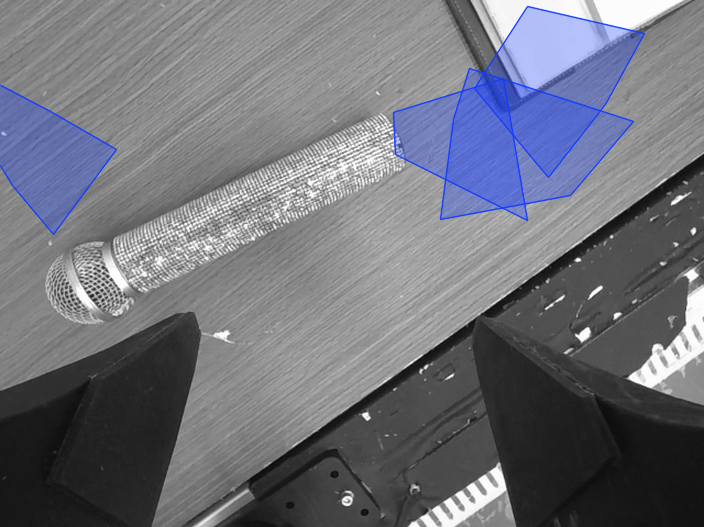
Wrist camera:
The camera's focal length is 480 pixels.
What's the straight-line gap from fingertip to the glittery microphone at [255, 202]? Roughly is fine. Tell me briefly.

Approximately 15 cm.

